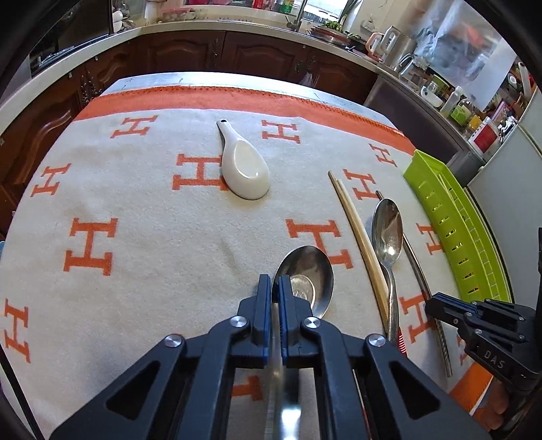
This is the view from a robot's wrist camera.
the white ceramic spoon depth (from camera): 16.1 cm
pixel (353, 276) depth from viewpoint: 14.9 cm
